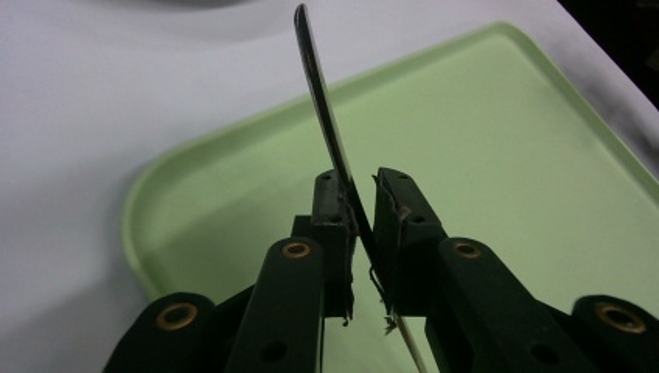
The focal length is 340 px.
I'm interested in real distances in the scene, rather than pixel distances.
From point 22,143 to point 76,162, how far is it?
0.058 ft

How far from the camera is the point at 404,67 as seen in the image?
0.733 ft

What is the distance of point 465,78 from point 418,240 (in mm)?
228

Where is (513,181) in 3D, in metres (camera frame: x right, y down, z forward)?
(0.128, -0.004, 0.234)

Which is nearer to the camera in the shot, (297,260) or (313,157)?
(297,260)

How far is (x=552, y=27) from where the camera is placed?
0.409 m

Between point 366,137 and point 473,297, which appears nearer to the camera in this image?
point 473,297

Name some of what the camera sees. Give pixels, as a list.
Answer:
- spoon handle (324, 100)

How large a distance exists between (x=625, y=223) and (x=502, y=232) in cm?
15.6

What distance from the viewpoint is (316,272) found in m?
0.065

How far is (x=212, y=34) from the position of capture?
0.177 meters

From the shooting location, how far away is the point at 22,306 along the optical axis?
10.1cm

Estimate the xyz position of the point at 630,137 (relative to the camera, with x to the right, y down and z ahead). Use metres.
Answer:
(0.327, -0.054, 0.364)

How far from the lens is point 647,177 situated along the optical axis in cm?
31.0

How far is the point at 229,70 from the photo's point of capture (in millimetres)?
172

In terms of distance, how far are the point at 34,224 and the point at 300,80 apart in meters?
0.135

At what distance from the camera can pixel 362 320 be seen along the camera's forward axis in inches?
5.66

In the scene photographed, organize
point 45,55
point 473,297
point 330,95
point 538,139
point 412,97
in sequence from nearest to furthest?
point 473,297, point 45,55, point 330,95, point 412,97, point 538,139
